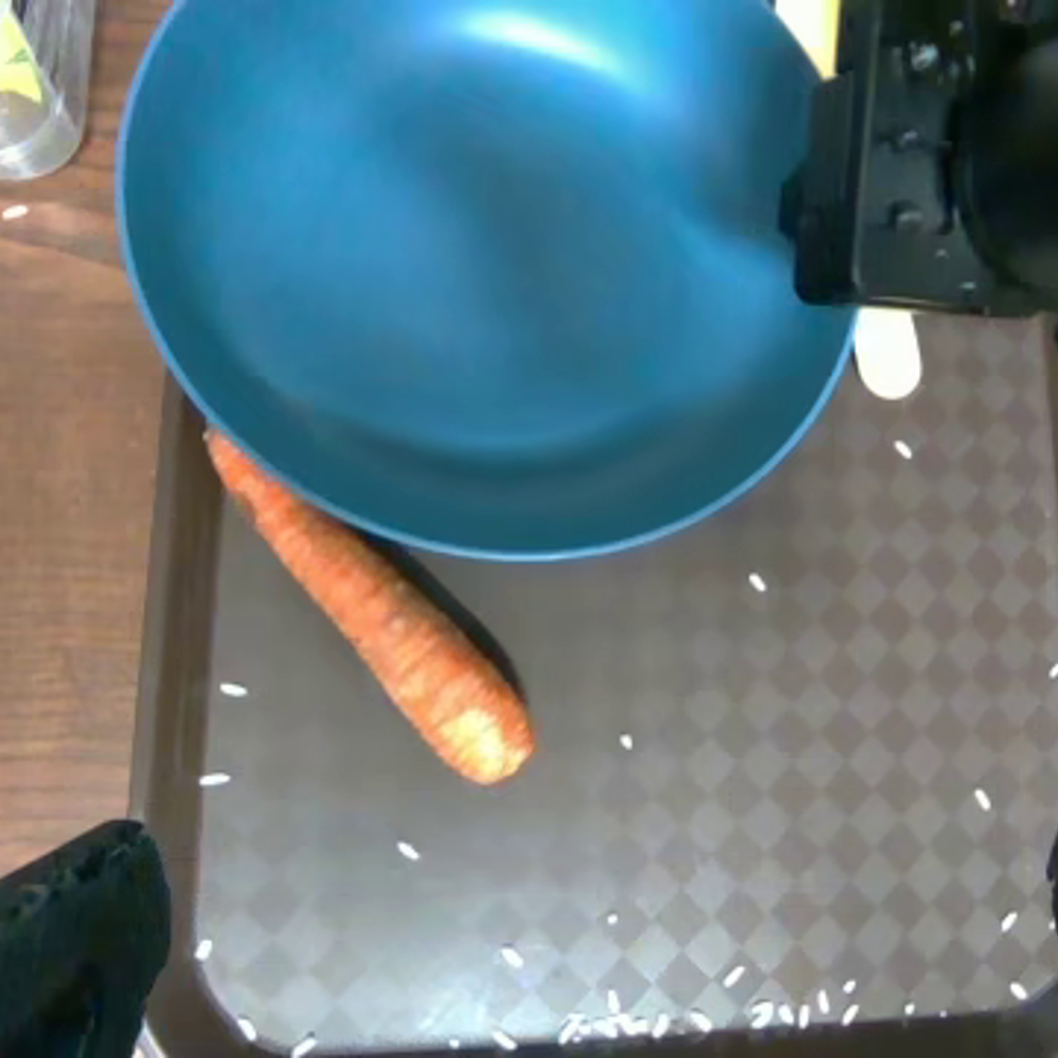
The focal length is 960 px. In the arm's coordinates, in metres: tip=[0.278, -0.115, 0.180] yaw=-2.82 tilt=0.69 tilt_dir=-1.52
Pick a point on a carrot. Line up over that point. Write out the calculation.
Carrot: pixel (456, 700)
Going straight down, the gripper lands at: (465, 777)
Offset right in the image ≈ -0.004 m
Offset up in the image ≈ 0.020 m
Image right, in the arm's axes = (cos(yaw), sin(yaw)) = (cos(-2.82), sin(-2.82)) = (-0.949, -0.316)
Image up, in the arm's axes = (-sin(yaw), cos(yaw)) = (0.316, -0.949)
Move = offset right × image right + offset up × image up = -0.004 × (-0.949, -0.316) + 0.020 × (0.316, -0.949) = (0.010, -0.018) m
Goal = tip + move = (0.278, -0.115) + (0.010, -0.018) = (0.288, -0.133) m
Length of the move = √(0.010² + (-0.018)²) = 0.021 m
Already lined up (within 0.02 m)? 0.021 ≥ 0.02, so no
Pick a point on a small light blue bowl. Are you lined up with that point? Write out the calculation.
Small light blue bowl: pixel (462, 254)
Going straight down, the gripper lands at: (465, 777)
Offset right in the image ≈ -0.004 m
Offset up in the image ≈ 0.157 m
Image right, in the arm's axes = (cos(yaw), sin(yaw)) = (cos(-2.82), sin(-2.82)) = (-0.949, -0.316)
Image up, in the arm's axes = (-sin(yaw), cos(yaw)) = (0.316, -0.949)
Move = offset right × image right + offset up × image up = -0.004 × (-0.949, -0.316) + 0.157 × (0.316, -0.949) = (0.053, -0.148) m
Goal = tip + move = (0.278, -0.115) + (0.053, -0.148) = (0.331, -0.263) m
Length of the move = √(0.053² + (-0.148)²) = 0.157 m
Lined up (within 0.02 m)? 0.157 ≥ 0.02, so no
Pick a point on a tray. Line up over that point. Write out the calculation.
Tray: pixel (827, 680)
Going straight down, the gripper lands at: (465, 777)
Offset right in the image ≈ 0.114 m
Offset up in the image ≈ 0.028 m
Image right, in the arm's axes = (cos(yaw), sin(yaw)) = (cos(-2.82), sin(-2.82)) = (-0.949, -0.316)
Image up, in the arm's axes = (-sin(yaw), cos(yaw)) = (0.316, -0.949)
Move = offset right × image right + offset up × image up = 0.114 × (-0.949, -0.316) + 0.028 × (0.316, -0.949) = (-0.099, -0.063) m
Goal = tip + move = (0.278, -0.115) + (-0.099, -0.063) = (0.179, -0.178) m
Length of the move = √((-0.099)² + (-0.063)²) = 0.117 m
Already lined up (within 0.02 m)? 0.117 ≥ 0.02, so no
